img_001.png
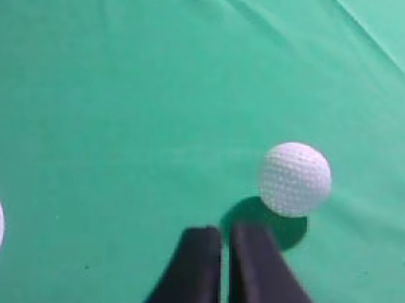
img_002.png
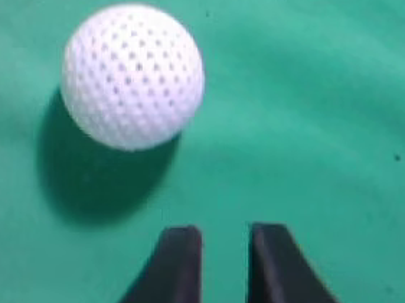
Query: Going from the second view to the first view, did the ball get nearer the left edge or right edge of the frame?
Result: right edge
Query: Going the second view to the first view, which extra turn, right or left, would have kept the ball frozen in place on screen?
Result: right
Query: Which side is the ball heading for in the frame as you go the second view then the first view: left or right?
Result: right
